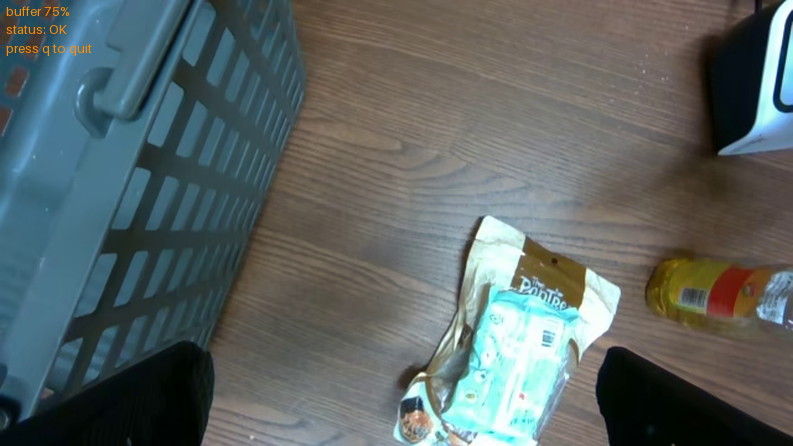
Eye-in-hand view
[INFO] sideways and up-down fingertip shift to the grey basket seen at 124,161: 0.095 m to the left and 0.030 m up.
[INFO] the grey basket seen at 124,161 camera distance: 0.140 m.
